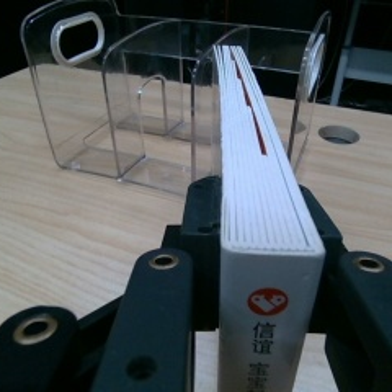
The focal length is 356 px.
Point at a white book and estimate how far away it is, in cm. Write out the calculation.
Position in the image: (262, 196)
Edges: (221, 219), (311, 218)
Span in pixels = sqrt((311 - 221)^2 + (219 - 218)^2) = 90 px
Actual span ≈ 1.9 cm
Depth = focal length * actual span / span in pixels = 356 * 1.9 / 90 = 7.5 cm
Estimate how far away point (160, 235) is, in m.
0.294
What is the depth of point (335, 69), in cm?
171.7
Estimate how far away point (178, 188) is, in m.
0.342
